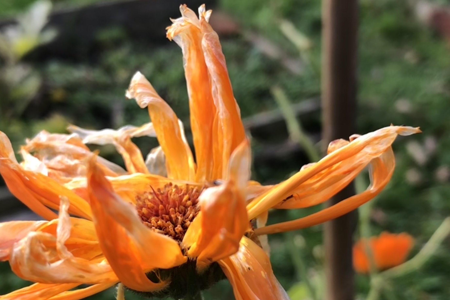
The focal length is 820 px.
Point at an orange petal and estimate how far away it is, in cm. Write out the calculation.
Position in the image: (197, 91)
Endpoints: (183, 5), (210, 179)
Size in the image = √((210 − 183)² + (179 − 5)²) = 176 px
Actual size ≈ 2.9 cm
Distance = focal length × actual size / size in the image = 820 × 2.9 / 176 = 13.5 cm
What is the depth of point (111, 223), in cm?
11.4
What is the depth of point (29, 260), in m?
0.115
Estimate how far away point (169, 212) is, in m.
0.139
